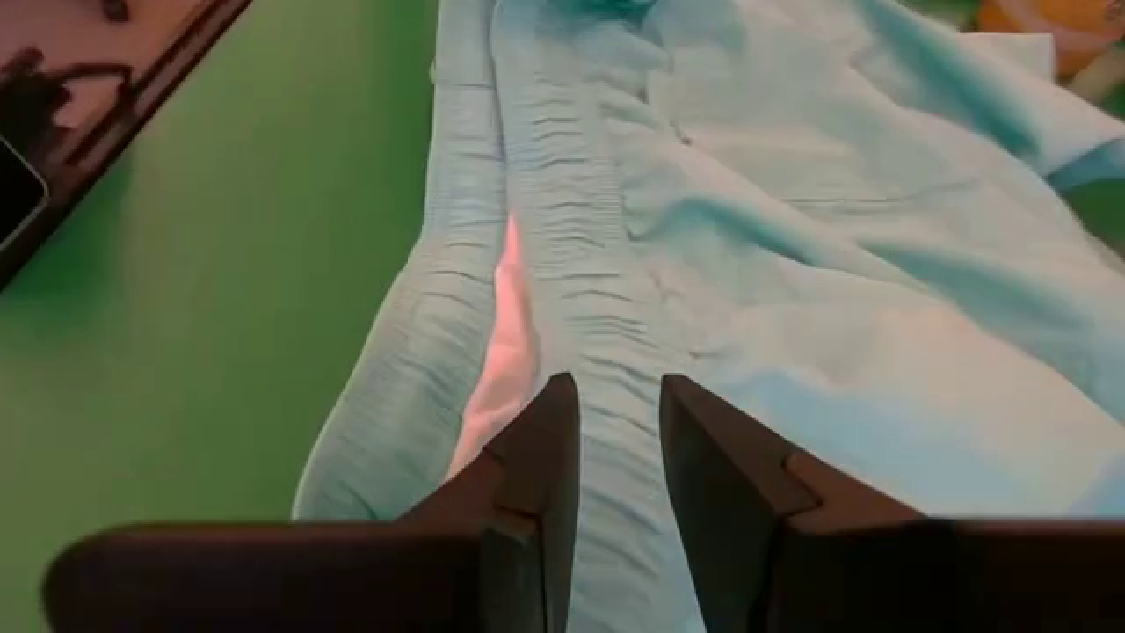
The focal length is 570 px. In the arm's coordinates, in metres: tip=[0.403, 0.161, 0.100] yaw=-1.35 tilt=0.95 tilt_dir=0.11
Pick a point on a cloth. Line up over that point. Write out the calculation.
Cloth: pixel (770, 167)
Going straight down, the gripper lands at: (546, 536)
Offset right in the image ≈ 0.103 m
Offset up in the image ≈ 0.168 m
Image right, in the arm's axes = (cos(yaw), sin(yaw)) = (cos(-1.35), sin(-1.35)) = (0.219, -0.976)
Image up, in the arm's axes = (-sin(yaw), cos(yaw)) = (0.976, 0.219)
Move = offset right × image right + offset up × image up = 0.103 × (0.219, -0.976) + 0.168 × (0.976, 0.219) = (0.187, -0.064) m
Target = tip + move = (0.403, 0.161) + (0.187, -0.064) = (0.590, 0.097) m
Length of the move = √(0.187² + (-0.064)²) = 0.198 m
Lined up before moving (within 0.02 m)? 0.198 ≥ 0.02, so no
